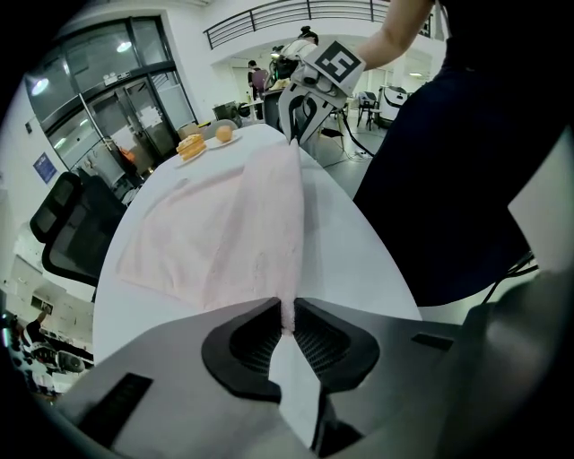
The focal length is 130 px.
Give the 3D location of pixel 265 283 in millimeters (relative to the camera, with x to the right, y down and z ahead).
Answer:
(-24, 59, 140)

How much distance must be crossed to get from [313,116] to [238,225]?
23.8 centimetres

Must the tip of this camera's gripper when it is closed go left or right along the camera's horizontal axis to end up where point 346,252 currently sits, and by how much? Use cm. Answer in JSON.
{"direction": "right", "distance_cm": 7.0}

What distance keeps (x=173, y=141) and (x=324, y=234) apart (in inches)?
182.72

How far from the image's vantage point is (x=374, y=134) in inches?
90.18

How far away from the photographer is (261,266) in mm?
150

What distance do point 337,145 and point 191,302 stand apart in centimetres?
245.9

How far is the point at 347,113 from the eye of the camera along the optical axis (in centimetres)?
318.3

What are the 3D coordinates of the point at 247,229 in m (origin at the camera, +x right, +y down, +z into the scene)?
(-0.054, 0.000, 0.182)

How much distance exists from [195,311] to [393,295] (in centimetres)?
24.7

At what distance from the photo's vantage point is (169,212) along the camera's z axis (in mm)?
256

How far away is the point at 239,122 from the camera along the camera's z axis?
3.263 meters

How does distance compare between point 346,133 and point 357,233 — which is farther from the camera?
point 346,133

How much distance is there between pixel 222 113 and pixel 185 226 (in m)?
4.613

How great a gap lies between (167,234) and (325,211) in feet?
0.985

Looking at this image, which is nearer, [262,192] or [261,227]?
[261,227]

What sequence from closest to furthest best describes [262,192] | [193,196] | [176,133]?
[262,192], [193,196], [176,133]

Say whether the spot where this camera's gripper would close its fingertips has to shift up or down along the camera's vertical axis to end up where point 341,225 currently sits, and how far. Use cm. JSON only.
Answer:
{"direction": "up", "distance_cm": 6.0}

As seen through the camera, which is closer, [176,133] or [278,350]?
[278,350]

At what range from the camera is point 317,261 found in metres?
0.164

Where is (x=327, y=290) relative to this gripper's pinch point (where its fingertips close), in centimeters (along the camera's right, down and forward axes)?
(3.9, 1.6, 3.3)

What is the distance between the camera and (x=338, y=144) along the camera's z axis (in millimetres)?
1904

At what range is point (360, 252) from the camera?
16.3cm

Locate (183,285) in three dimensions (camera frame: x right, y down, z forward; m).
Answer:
(-0.150, 0.081, 0.160)

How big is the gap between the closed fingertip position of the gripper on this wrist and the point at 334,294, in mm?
58

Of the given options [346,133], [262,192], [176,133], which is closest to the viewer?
[262,192]

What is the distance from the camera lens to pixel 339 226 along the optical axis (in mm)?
189
